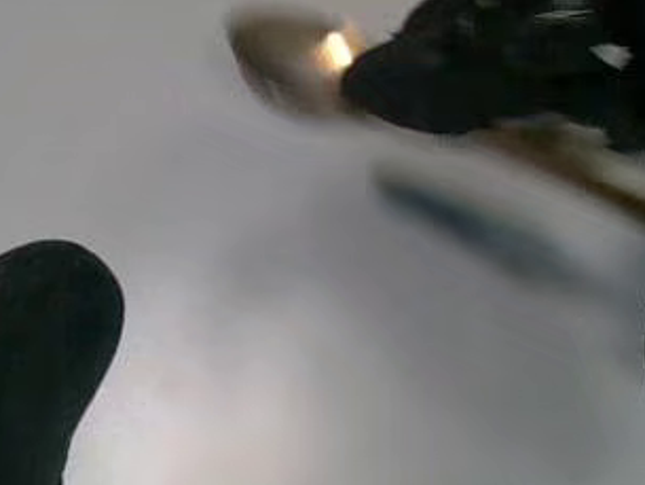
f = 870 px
distance the spoon located at (x=288, y=60) and the surface at (x=557, y=155)
Answer: 8.7 cm
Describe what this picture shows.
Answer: A blurry close-up shows a shiny metal spoon by a black gripper finger above a pale grey surface, with another black finger at the lower left and a blurred dark bluish streak below the spoon.
does the spoon located at (x=288, y=60) exceed 50 cm in distance from the camera
(Y/N)
Answer: N
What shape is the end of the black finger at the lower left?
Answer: Smooth and rounded
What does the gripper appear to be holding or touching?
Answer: It appears to be touching a shiny metal spoon.
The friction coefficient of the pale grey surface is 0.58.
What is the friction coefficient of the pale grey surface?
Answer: The pale grey surface has a friction coefficient of 0.58.
